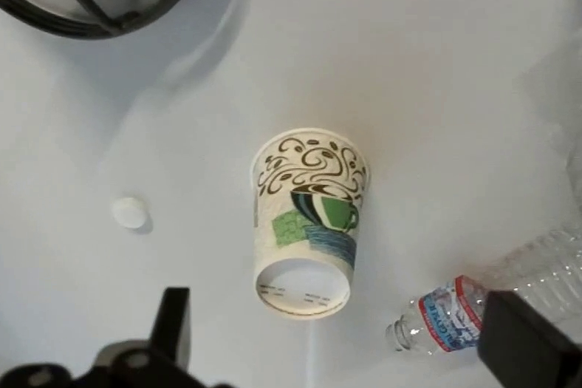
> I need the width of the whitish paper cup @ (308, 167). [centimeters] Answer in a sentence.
It's about 6.7 centimetres across.
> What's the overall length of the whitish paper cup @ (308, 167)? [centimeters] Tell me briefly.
Maybe 13.2 centimetres.
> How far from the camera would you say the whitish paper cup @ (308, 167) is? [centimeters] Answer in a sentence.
That's 35.8 centimetres.
